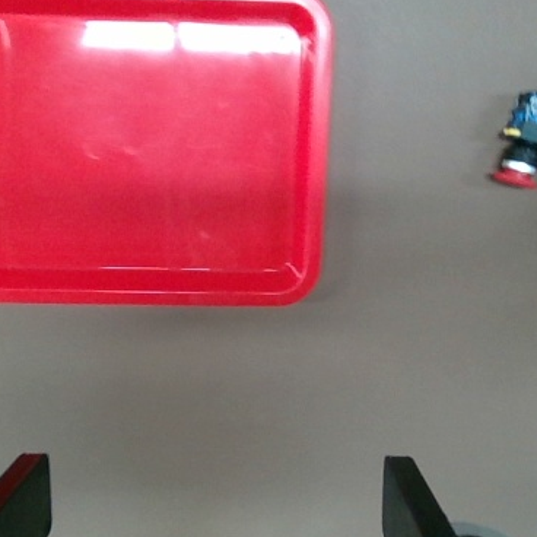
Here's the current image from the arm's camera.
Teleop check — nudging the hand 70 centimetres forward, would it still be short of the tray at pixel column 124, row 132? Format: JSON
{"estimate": false}
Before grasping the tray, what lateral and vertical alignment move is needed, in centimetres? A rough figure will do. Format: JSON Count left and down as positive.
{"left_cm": 10, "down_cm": -14}
